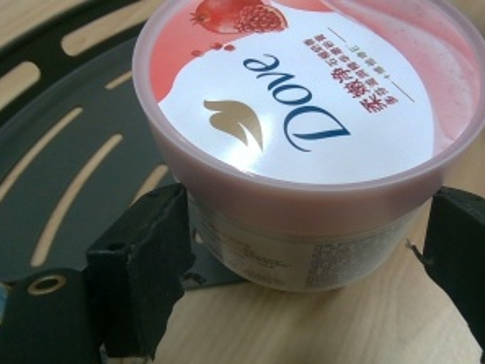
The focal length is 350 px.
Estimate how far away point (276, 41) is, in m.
0.089
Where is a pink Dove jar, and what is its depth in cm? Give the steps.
Location: (317, 100)
Edges: (159, 146), (467, 146)
Apparent size = 467 − 159 = 308 px
True size ≈ 6.6 cm
Distance = focal length × true size ÷ apparent size = 350 × 6.6 ÷ 308 = 7.5 cm
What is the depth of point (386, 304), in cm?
15.8
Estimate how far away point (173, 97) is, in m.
0.079
